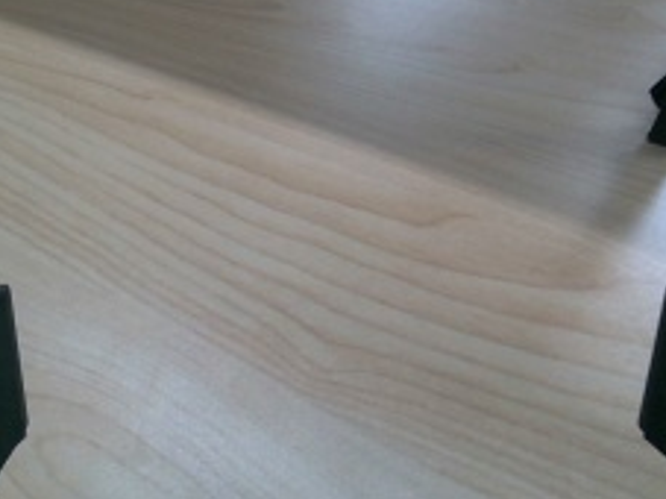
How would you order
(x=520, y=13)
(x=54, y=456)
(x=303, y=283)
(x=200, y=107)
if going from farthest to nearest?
1. (x=520, y=13)
2. (x=200, y=107)
3. (x=303, y=283)
4. (x=54, y=456)

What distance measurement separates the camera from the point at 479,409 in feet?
0.54

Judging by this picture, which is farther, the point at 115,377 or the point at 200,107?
the point at 200,107

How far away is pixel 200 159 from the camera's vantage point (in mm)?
226

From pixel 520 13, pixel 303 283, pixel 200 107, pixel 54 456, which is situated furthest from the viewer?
pixel 520 13

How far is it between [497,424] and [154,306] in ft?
0.32

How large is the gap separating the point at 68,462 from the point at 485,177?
15.7 cm

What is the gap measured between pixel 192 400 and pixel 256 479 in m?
0.03

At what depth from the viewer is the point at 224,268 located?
19.2cm

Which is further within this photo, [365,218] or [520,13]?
[520,13]

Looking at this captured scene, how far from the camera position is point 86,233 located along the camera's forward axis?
0.20 m

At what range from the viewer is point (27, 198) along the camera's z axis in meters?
0.21

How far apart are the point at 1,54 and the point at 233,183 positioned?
14.4cm

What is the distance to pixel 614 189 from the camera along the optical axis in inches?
8.71

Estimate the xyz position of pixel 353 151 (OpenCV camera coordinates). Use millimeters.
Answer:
(7, -35, 231)

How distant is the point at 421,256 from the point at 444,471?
2.63 inches

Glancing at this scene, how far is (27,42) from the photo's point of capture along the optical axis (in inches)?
11.14

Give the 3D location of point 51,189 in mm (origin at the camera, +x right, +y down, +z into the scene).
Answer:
(-98, -21, 214)

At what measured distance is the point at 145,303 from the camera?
18.2cm

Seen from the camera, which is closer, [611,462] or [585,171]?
[611,462]

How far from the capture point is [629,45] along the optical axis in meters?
0.28

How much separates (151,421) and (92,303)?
43 mm

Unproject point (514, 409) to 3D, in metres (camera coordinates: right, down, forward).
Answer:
(0.046, 0.041, 0.166)
